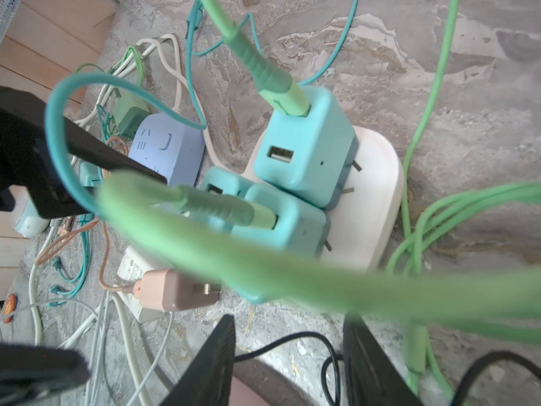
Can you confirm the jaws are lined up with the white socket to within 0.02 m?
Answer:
no
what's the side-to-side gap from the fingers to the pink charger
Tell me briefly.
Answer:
I'd say 0.072 m to the left.
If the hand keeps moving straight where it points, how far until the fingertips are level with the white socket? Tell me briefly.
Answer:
About 0.037 m.
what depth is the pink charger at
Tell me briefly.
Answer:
Roughly 0.161 m from the viewpoint.
